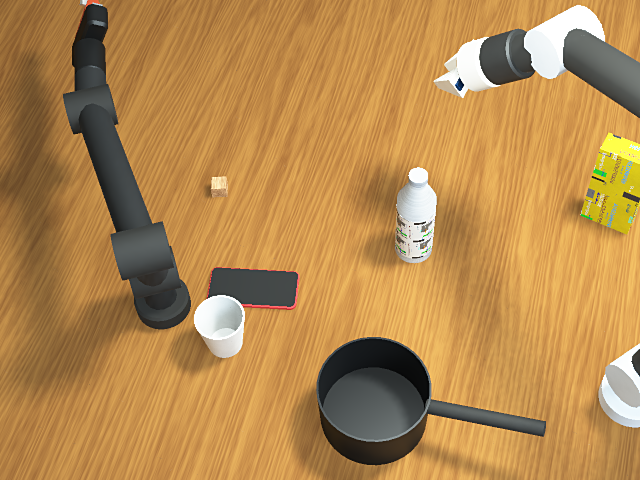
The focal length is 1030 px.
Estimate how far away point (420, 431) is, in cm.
153.3
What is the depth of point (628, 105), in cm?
127.3
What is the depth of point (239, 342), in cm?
164.1
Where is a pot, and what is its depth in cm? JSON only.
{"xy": [389, 402], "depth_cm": 160.5}
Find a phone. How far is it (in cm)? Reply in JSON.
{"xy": [256, 287], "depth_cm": 172.6}
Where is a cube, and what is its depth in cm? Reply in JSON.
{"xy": [219, 186], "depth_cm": 182.4}
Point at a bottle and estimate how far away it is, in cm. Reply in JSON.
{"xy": [415, 218], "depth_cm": 164.2}
